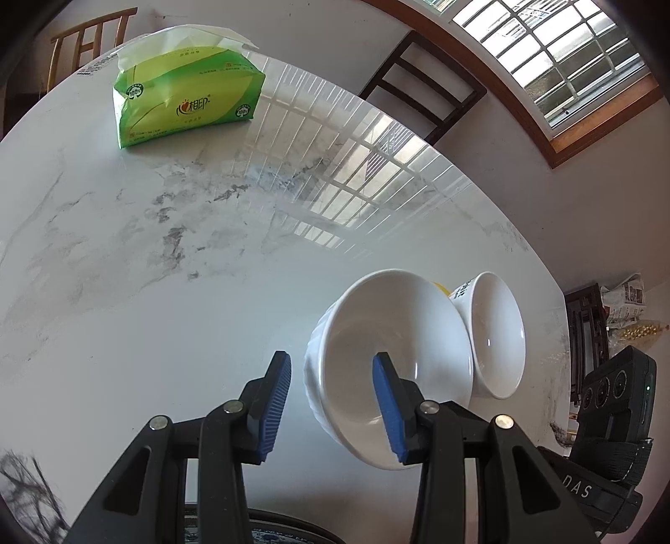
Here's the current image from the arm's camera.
As far as I can tell, pixel (339, 360) is 0.165 metres from the camera.
The front-to-back separation from pixel (227, 88) back to pixel (548, 307) is 0.294 metres.
Of pixel (545, 217) and pixel (383, 284), the one nearer the lens is pixel (383, 284).
